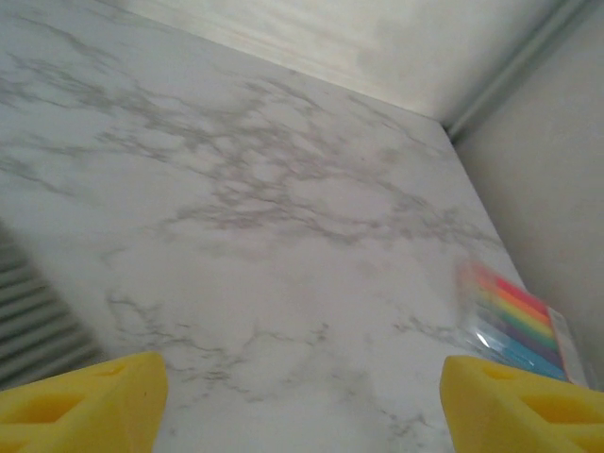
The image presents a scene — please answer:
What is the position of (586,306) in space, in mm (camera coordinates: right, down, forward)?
(290, 78, 375)

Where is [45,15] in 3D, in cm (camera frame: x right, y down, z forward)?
(-23.5, -19.6, 33.8)

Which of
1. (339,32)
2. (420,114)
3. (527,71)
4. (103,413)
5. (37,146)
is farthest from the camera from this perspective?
(420,114)

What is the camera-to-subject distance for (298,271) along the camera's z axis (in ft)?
0.957

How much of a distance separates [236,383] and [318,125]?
0.298 meters

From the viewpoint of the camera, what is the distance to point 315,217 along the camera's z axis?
335 millimetres

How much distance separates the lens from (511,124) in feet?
1.618

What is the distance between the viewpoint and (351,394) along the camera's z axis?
25.0 centimetres

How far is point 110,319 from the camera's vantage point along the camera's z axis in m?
0.213

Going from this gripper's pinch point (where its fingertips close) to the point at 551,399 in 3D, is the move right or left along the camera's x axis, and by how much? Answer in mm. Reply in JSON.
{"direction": "right", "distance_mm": 47}

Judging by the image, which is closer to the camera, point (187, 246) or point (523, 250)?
point (187, 246)

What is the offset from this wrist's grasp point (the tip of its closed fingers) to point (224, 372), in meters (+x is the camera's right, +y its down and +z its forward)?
(-0.047, 0.050, 0.130)

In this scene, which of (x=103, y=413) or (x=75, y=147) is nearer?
(x=103, y=413)

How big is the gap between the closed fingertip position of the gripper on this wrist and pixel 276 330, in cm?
16.5

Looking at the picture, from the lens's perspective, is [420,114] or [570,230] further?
[420,114]

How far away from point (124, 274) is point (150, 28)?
0.298 metres

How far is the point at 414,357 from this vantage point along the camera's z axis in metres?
0.291

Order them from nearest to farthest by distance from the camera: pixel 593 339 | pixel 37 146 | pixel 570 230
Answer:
pixel 37 146, pixel 593 339, pixel 570 230

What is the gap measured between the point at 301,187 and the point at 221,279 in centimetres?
13.1

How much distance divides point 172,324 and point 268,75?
32.8 cm

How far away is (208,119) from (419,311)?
10.27 inches

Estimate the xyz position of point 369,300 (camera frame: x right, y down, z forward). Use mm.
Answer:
(56, 58, 305)

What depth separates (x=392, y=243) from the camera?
359mm

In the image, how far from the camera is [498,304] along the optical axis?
1.124ft

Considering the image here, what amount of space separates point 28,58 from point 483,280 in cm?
44.5

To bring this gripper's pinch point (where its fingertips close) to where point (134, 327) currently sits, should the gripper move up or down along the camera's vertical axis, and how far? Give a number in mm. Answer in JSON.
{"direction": "down", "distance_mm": 22}

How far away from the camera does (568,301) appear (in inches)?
15.40
